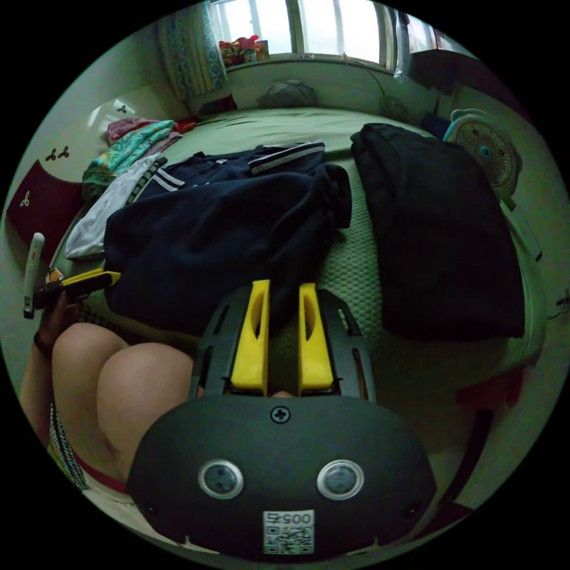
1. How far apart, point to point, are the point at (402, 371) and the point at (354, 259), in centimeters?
Just about 12.8 cm.
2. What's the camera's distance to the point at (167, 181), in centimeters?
About 28.3 cm from the camera.
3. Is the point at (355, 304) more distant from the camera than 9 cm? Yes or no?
yes
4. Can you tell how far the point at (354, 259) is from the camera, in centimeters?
I'd estimate 17.4 cm.
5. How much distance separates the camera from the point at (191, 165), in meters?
About 0.311 m.
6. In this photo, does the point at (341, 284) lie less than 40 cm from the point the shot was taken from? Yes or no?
yes
